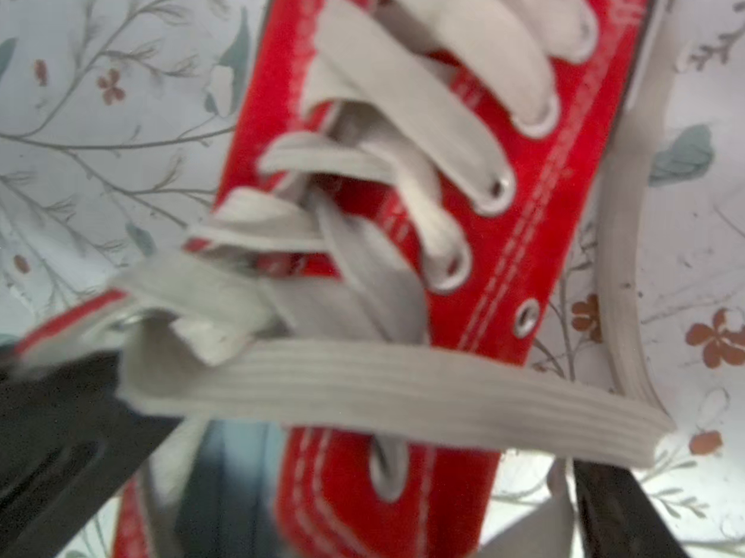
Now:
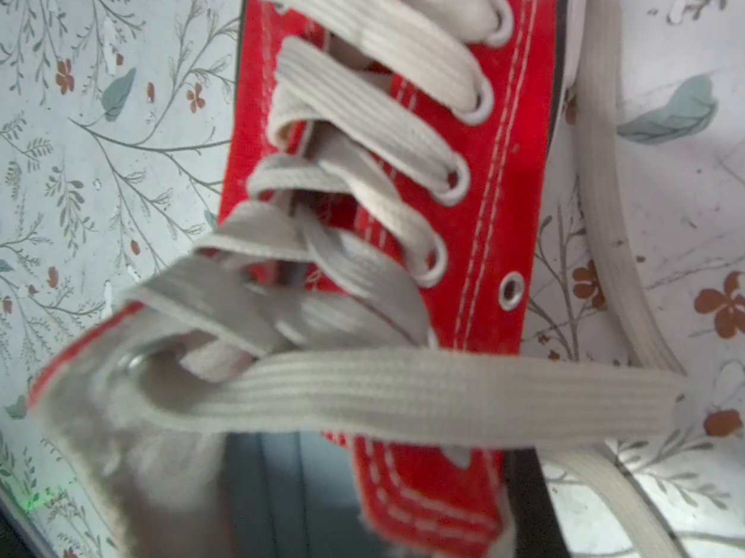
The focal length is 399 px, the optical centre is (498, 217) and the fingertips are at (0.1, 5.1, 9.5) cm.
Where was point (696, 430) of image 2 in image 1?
[682, 451]
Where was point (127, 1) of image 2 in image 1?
out of view
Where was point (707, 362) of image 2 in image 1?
[694, 390]
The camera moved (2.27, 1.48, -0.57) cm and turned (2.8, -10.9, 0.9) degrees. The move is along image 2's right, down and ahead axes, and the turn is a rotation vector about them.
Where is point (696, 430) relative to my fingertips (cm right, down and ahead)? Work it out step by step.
In image 1: (682, 451)
Lens distortion: small
Without the rotation = (682, 451) rotated by (-2.8, 10.9, -0.9) degrees = (797, 505)
Shift in x = 797 - 696 = 101 px
Pixels from centre = 797 - 498 = 299 px
Depth = (focal length * move right - pixels from centre * move ahead) / shift = (399 * 2.27 - 299 * (-0.57)) / 101 = (905.73 - (-170.43)) / 101 = 1076.16 / 101 = 10.7 cm
Right of the camera: about 5.3 cm
Down from the camera: about 5.3 cm
From the fingertips = (right, down, depth) - fingertips = (5.3, 5.3, 10.7) - (0.1, 5.1, 9.5) = (5.2, 0.2, 1.2) cm
Between the fingers? no
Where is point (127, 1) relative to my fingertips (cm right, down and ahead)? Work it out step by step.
In image 1: out of view, so can't triangulate
Estimated depth: about 19.4 cm
Right of the camera: about -18.1 cm
Down from the camera: about -9.8 cm
From the fingertips = (right, down, depth) - fingertips = (-18.1, -9.8, 19.4) - (0.1, 5.1, 9.5) = (-18.2, -14.9, 9.9) cm
Between the fingers? no
